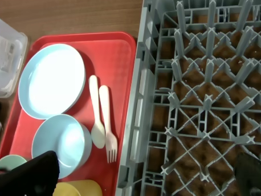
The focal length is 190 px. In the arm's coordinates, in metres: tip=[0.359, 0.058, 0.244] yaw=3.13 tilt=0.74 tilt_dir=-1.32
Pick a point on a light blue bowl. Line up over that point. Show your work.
Light blue bowl: pixel (60, 145)
Spot straight below the gripper: (179, 151)
Offset right in the picture ~ -0.251 m
Offset up in the picture ~ 0.008 m
Picture right, in the arm's axes = (cos(yaw), sin(yaw)) = (cos(3.13), sin(3.13)) = (-1.000, 0.012)
Picture up, in the arm's axes = (-sin(yaw), cos(yaw)) = (-0.012, -1.000)
Move = offset right * picture right + offset up * picture up = -0.251 * (-1.000, 0.012) + 0.008 * (-0.012, -1.000) = (0.251, -0.011) m
New position = tip + move = (0.359, 0.058) + (0.251, -0.011) = (0.610, 0.047) m
Length of the move = sqrt(0.251**2 + (-0.011)**2) = 0.251 m
Lined up before moving (within 0.02 m)? 0.251 >= 0.02, so no
